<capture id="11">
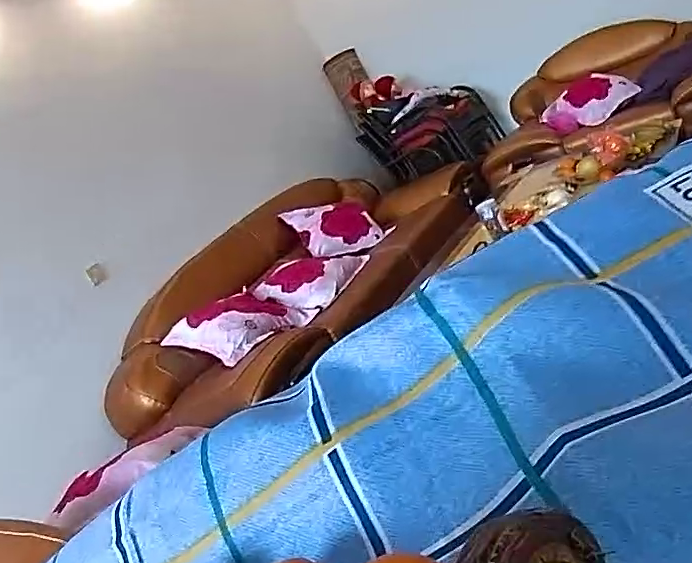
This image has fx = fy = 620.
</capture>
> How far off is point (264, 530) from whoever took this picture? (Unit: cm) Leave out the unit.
30
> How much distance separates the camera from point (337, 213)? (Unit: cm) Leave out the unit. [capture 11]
322
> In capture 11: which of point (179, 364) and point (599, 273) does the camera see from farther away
point (179, 364)
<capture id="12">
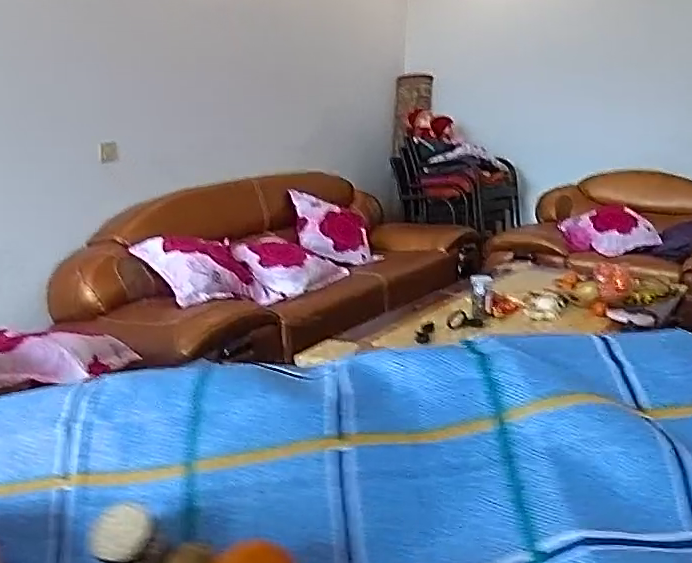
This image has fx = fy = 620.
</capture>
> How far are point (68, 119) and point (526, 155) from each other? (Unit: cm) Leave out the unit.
295
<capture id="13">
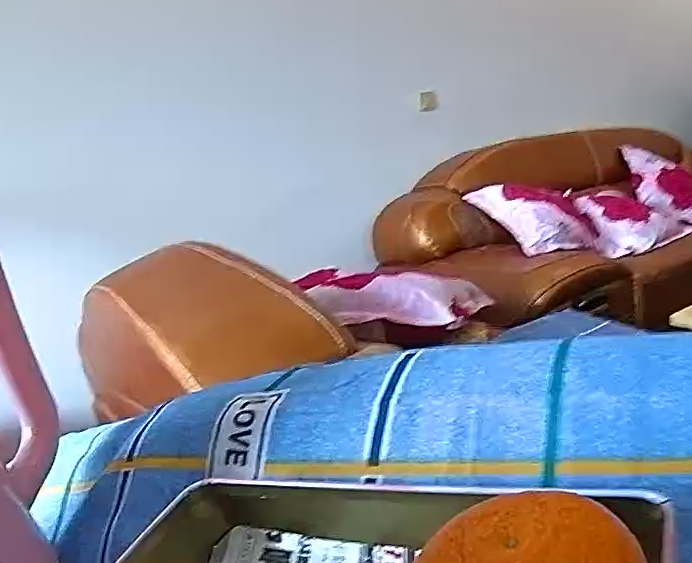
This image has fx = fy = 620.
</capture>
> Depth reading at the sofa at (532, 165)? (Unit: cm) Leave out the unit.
258
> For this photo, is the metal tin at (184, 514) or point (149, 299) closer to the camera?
metal tin at (184, 514)
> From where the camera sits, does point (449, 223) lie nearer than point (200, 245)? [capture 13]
No.
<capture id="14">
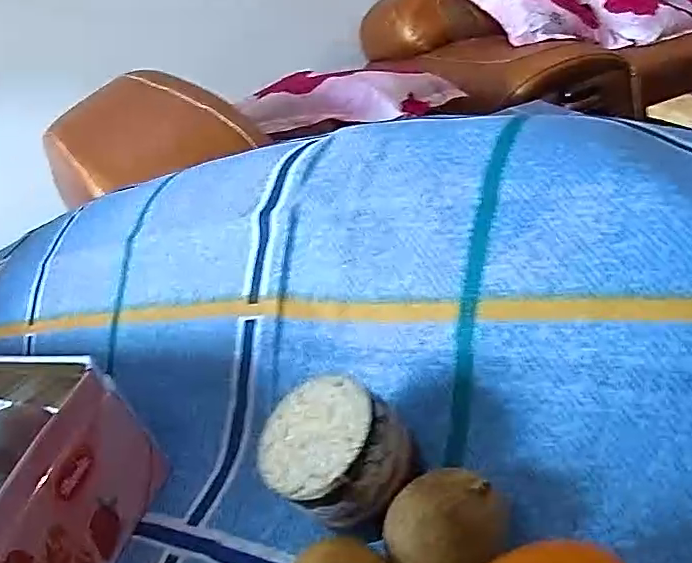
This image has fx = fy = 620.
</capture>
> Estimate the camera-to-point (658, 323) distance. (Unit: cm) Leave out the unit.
13
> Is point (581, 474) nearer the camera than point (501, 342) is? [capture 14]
Yes.
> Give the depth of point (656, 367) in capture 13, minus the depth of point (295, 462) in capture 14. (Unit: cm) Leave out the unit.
9
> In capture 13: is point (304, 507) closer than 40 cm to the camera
Yes.
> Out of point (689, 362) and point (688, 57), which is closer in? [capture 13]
point (689, 362)
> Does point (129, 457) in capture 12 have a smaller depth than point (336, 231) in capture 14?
No.
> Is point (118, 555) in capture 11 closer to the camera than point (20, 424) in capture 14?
No.
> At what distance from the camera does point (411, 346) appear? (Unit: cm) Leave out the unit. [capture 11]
31
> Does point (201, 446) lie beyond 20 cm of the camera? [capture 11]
Yes.
